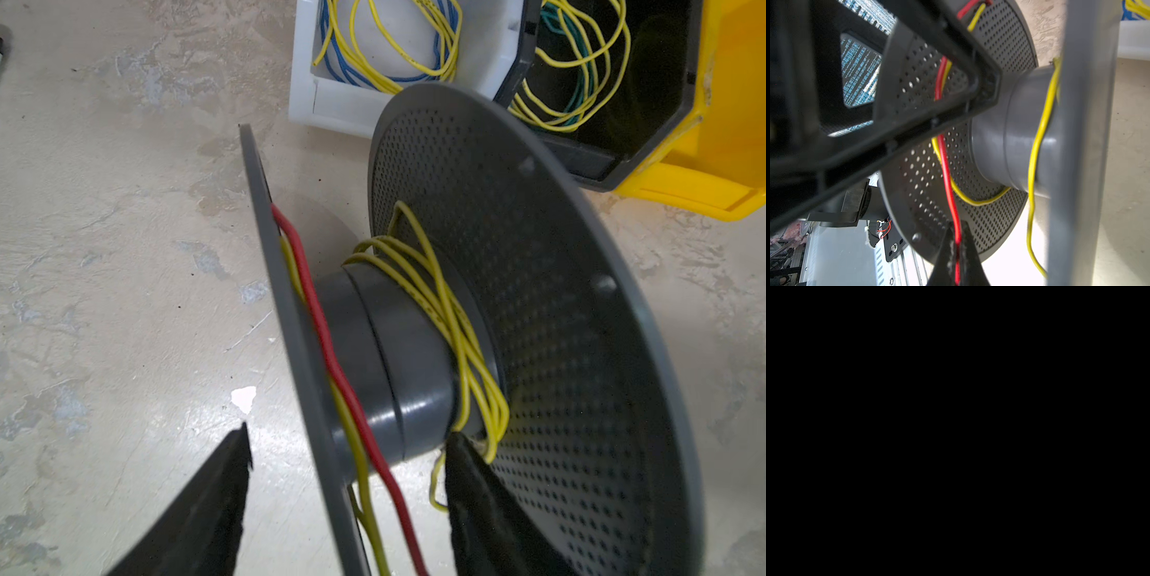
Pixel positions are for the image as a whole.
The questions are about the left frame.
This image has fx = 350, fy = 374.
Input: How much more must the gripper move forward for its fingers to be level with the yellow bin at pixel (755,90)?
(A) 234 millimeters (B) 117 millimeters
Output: (A) 234 millimeters
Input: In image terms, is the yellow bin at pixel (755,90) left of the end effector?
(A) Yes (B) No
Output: (B) No
